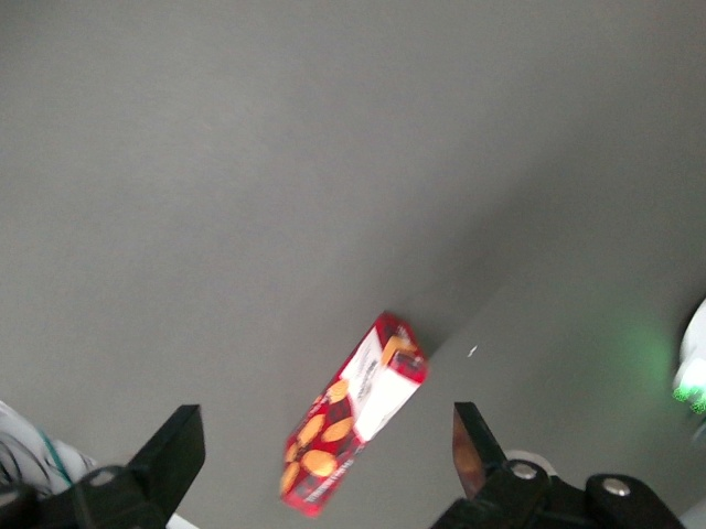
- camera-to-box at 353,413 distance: 44cm.
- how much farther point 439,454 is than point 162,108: 13cm.
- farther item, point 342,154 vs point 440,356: Point 440,356.
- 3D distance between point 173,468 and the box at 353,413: 34cm.
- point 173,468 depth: 12cm.
